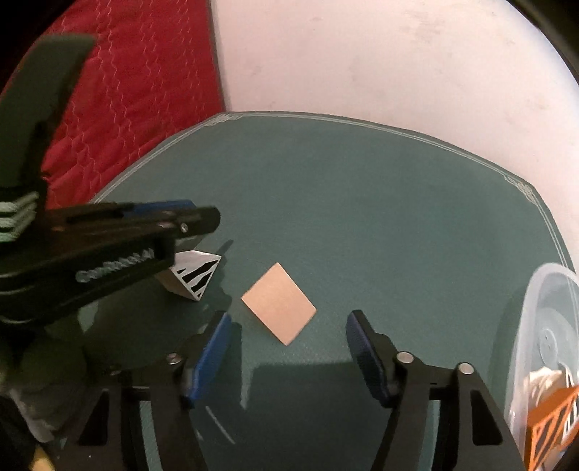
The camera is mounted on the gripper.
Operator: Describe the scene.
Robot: A peach-coloured block sits on a dark green surface, between two dark gripper fingers. A small black-and-white striped object is partly hidden behind black robot hardware on the left, and a pale container holding orange and white items is at the right edge. Behind the surface are a red quilted panel and a pale wall.
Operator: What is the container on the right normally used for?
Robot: It is used for holding items.
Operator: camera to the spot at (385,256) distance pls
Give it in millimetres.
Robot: Roughly 155 mm
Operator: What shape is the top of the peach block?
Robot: Roughly square
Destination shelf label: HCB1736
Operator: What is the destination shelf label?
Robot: HCB1736
